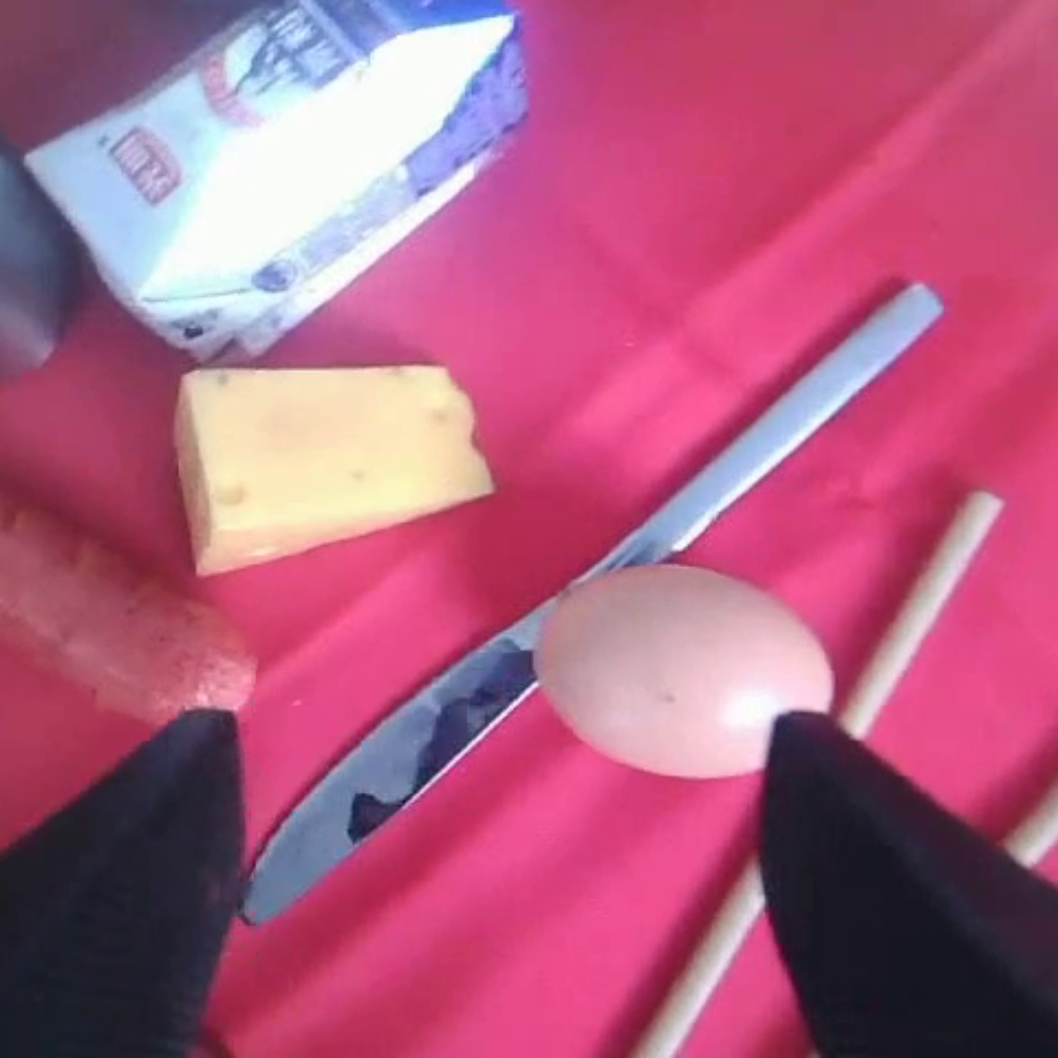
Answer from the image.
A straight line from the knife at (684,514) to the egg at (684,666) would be 5 cm long.
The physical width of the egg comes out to 6 cm.
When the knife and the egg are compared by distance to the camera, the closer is the egg.
